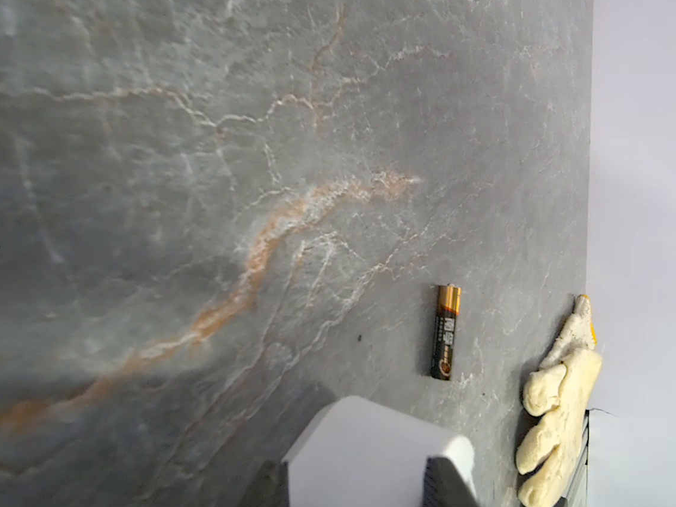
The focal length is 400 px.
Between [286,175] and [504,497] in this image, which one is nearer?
[286,175]

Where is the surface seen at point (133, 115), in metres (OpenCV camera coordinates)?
(-0.043, -0.027, 0.086)

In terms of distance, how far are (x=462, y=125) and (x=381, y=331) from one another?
119mm

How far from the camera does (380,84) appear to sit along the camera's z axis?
0.157 m

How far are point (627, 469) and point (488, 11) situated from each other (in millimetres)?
689

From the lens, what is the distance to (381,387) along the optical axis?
0.163 m

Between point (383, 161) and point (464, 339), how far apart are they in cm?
11.9

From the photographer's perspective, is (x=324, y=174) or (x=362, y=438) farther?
(x=324, y=174)

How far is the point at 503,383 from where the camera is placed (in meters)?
0.284

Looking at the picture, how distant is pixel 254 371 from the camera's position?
4.45 inches

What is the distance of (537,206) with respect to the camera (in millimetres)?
343

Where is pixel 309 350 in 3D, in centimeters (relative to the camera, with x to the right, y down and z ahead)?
(-0.9, 2.9, 13.0)

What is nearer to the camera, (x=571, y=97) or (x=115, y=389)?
(x=115, y=389)

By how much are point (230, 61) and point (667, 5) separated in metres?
0.693

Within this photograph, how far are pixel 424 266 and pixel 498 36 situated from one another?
16.3 centimetres

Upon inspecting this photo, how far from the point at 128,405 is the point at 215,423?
2.4 centimetres

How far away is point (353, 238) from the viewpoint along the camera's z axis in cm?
14.6

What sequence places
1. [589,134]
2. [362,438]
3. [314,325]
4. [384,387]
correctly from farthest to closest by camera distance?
[589,134] → [384,387] → [314,325] → [362,438]

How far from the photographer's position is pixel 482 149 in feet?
0.788

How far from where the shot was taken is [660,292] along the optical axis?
1.821 ft

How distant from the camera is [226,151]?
10.4 centimetres

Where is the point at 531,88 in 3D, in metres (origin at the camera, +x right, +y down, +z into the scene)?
(0.153, -0.122, 0.316)

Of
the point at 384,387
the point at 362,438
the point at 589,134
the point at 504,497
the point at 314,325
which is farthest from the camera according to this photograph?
the point at 589,134
